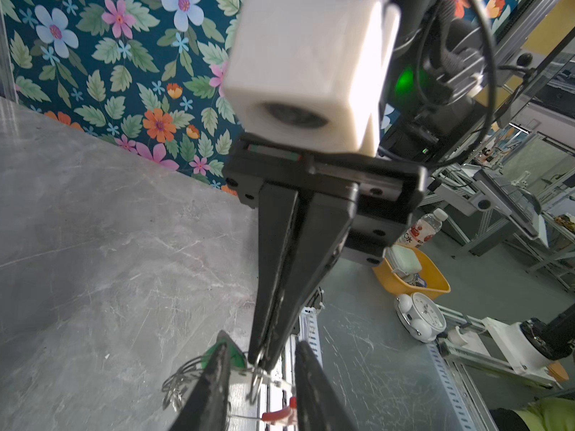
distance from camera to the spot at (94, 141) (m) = 0.56
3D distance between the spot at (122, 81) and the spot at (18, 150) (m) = 0.26
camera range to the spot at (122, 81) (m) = 0.56
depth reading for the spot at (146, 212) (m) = 0.50
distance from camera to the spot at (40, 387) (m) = 0.26
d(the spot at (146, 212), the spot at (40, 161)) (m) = 0.23
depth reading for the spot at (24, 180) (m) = 0.41
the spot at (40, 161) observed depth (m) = 0.45
